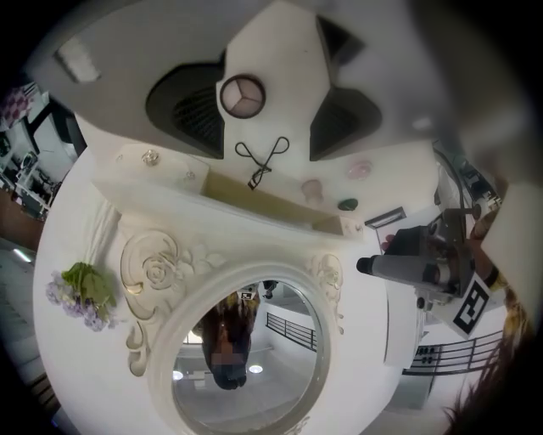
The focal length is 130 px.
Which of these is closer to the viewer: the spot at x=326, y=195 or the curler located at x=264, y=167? The curler located at x=264, y=167
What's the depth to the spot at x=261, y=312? 4785 millimetres
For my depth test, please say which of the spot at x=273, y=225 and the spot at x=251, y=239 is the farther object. The spot at x=251, y=239
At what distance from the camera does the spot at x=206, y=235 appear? 267 millimetres
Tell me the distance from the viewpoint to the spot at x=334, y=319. 351 millimetres
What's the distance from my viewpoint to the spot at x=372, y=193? 272 millimetres
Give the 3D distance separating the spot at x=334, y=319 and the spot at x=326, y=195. 416 millimetres
